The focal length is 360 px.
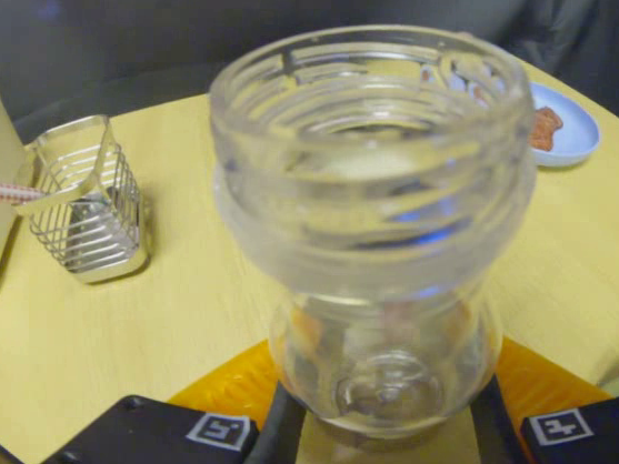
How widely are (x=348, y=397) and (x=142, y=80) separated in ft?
1.970

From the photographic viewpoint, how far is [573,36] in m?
0.570

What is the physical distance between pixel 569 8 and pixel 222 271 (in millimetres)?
934

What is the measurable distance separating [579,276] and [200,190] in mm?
319

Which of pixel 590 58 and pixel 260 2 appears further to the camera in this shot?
pixel 590 58

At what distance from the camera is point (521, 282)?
23.1 centimetres

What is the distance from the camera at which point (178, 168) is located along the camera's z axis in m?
0.320

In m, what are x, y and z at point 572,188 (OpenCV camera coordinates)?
(0.262, -0.045, 0.294)

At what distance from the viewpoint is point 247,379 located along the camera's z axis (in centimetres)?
11.5

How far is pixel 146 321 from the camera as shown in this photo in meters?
0.219

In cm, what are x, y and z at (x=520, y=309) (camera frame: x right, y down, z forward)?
(14.0, 6.6, 21.5)

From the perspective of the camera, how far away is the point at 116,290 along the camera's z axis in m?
0.232

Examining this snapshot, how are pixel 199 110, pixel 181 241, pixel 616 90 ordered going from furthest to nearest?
1. pixel 616 90
2. pixel 199 110
3. pixel 181 241

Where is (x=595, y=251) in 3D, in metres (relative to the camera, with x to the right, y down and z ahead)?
(0.238, 0.027, 0.240)

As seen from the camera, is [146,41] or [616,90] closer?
[146,41]

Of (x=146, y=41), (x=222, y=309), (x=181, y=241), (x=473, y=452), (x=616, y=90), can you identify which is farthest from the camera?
(x=616, y=90)

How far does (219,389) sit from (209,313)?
0.398ft

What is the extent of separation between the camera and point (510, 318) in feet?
0.696

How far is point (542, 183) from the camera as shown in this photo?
0.984 feet

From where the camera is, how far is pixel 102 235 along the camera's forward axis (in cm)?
21.6

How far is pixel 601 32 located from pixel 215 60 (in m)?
0.927

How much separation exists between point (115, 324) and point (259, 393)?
16.0 cm

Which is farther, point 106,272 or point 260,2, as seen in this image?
point 260,2
